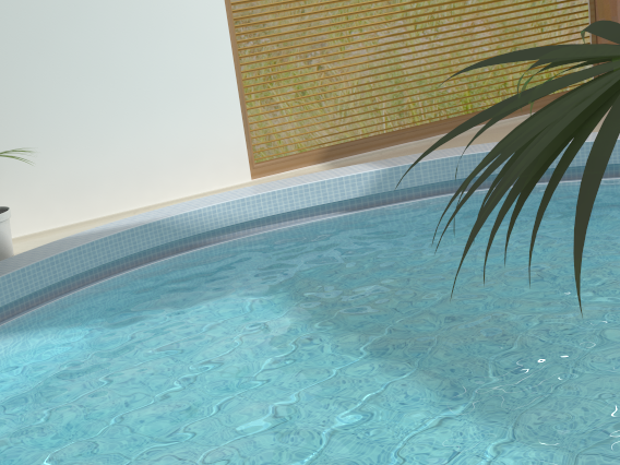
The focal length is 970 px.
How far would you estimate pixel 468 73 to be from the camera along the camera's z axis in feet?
51.1

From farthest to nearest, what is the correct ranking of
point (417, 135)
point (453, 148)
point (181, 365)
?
point (417, 135) → point (453, 148) → point (181, 365)

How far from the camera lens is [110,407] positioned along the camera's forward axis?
501 cm

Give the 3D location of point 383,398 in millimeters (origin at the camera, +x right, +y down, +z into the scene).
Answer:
(353, 805, 4731)

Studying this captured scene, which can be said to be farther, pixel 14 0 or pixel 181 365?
pixel 14 0

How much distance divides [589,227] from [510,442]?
3.18 meters

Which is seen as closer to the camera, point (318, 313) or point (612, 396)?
point (612, 396)

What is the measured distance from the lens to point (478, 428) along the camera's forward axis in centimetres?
433

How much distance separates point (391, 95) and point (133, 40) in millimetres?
8412

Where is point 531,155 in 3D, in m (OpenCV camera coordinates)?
(0.24, -0.08, 1.07)

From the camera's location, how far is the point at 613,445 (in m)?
4.06

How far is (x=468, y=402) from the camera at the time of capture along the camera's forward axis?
4.59 meters

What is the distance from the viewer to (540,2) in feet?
49.4

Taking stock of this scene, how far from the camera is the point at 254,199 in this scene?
7.96 meters

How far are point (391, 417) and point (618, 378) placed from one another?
1075mm

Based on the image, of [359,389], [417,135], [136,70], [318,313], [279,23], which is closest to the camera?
[359,389]

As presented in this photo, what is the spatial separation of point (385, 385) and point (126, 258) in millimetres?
3265

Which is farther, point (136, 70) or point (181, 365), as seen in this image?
point (136, 70)

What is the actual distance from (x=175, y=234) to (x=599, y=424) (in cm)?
419

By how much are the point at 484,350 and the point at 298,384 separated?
0.99 metres

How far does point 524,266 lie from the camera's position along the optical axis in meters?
6.37

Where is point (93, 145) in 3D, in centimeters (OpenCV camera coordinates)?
(-183, -73, 804)

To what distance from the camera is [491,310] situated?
569 cm
